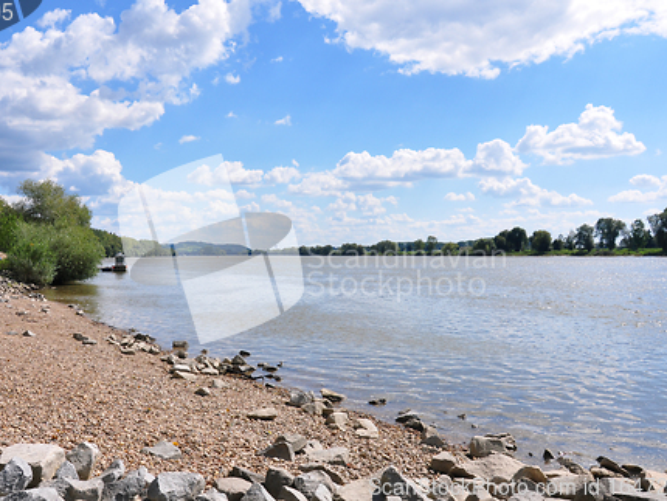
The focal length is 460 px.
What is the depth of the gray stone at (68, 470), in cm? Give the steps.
Endpoints: (54, 476), (78, 476)
Physical span ≈ 26.1 cm
Span in pixels = 78 - 54 = 24 px
Depth = focal length · physical span / span in pixels = 460 · 26.1 / 24 = 500.2 cm
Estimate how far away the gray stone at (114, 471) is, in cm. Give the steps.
Endpoints: (123, 461), (103, 482)
Physical span ≈ 31.4 cm
Span in pixels = √((123 - 103)² + (482 - 461)²) = 29 px
Depth = focal length · physical span / span in pixels = 460 · 31.4 / 29 = 498.1 cm
